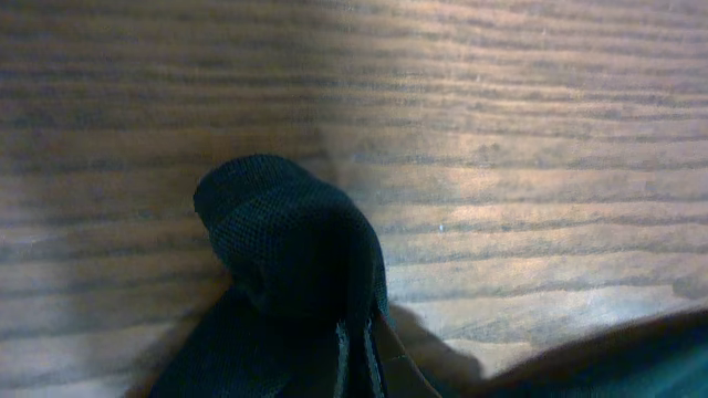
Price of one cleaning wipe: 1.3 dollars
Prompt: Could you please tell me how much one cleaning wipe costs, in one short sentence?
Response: One cleaning wipe costs 1.3 dollars.

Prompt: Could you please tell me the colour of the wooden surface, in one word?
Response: Brown

Prompt: Quick one: point column 41, row 41 or point column 446, row 248, which is farther out from the camera?
Response: point column 446, row 248

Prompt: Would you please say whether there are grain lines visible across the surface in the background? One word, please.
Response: Yes

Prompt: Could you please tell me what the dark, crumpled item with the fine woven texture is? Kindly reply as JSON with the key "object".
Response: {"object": "fabric"}

